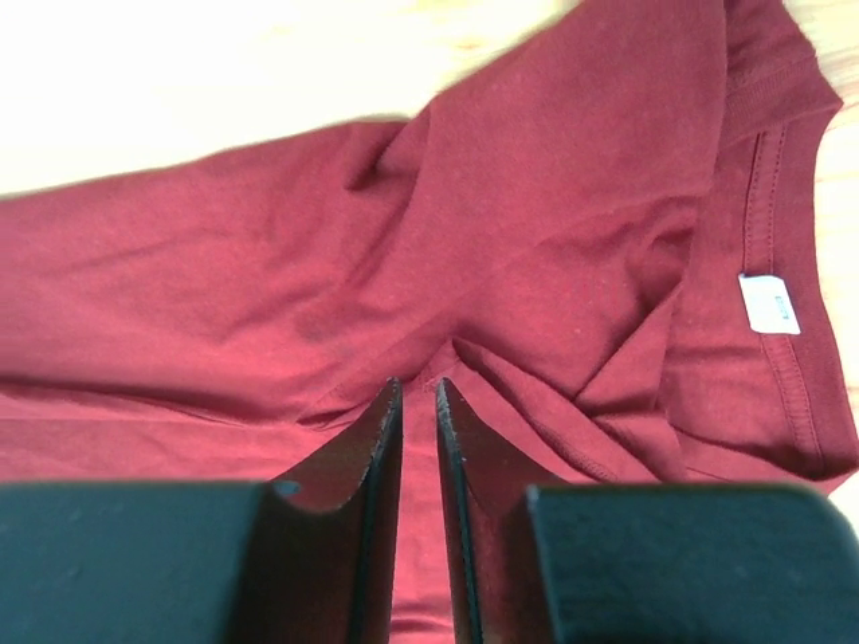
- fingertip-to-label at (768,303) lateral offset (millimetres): 145 to the right
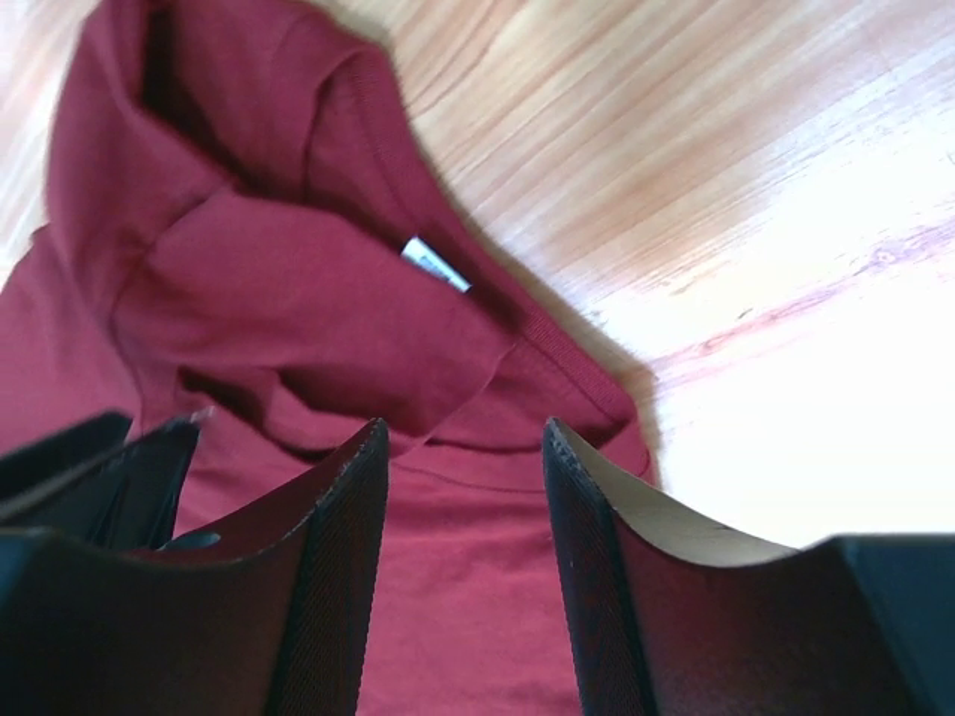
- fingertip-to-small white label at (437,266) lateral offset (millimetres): 10 to the left
